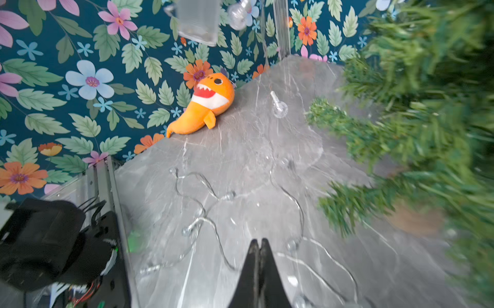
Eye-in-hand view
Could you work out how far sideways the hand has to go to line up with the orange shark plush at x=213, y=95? 11.5 centimeters left
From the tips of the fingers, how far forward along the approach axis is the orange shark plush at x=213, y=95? 41.3 centimeters
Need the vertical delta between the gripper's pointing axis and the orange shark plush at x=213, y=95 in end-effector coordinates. 0.3 centimeters up
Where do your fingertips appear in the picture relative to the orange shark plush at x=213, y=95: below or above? below
